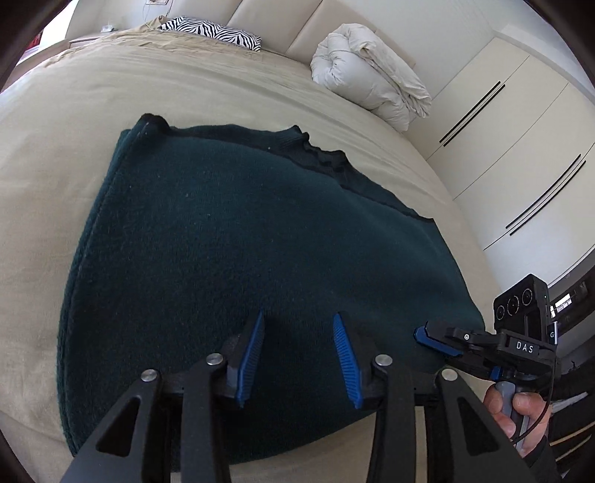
**Depth of the rolled white duvet at [372, 86] from the viewer (centimetres)? Roughly is fine.**
80

**At what distance from the camera does the spot at pixel [330, 276] appear (centimetres)? Roughly is fine.**
16

**i need the depth for the spot at pixel [303, 177]
Answer in centimetres. Roughly is fine.**
19

**How far away does the spot at pixel [483, 213] sit from the point where this was shot (centimetres)? Roughly is fine.**
120

**The spot at pixel [447, 241] vs the dark teal knitted garment at [238, 237], which is nearer the lens?**
dark teal knitted garment at [238, 237]

